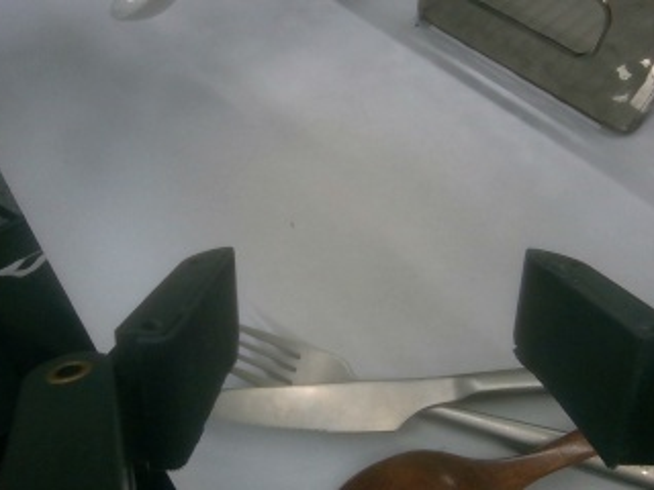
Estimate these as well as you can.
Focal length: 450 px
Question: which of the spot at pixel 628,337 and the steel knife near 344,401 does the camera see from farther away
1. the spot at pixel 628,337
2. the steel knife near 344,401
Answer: 2

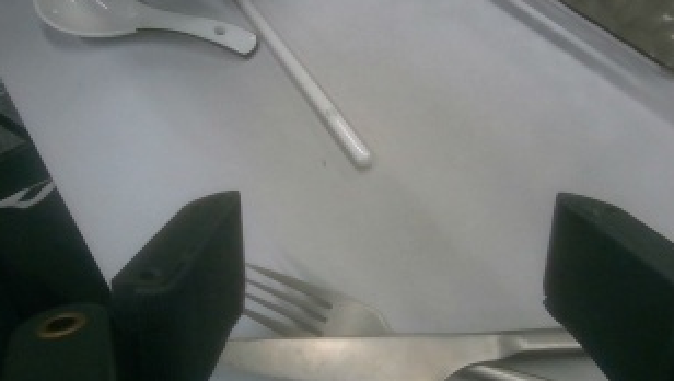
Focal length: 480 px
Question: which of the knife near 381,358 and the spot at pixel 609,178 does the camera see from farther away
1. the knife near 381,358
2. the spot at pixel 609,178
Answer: 2

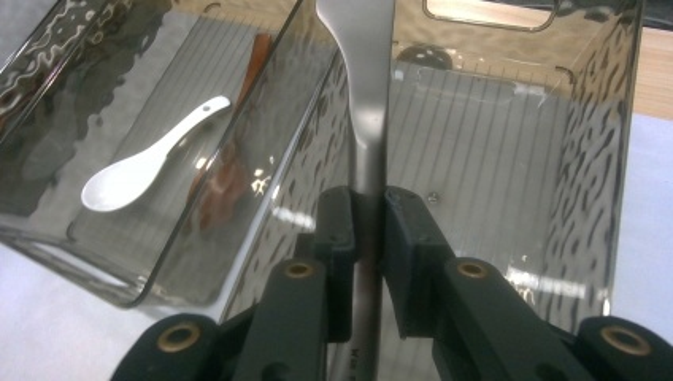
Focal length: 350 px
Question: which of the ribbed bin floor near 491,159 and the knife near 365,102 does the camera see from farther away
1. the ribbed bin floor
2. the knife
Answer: 1

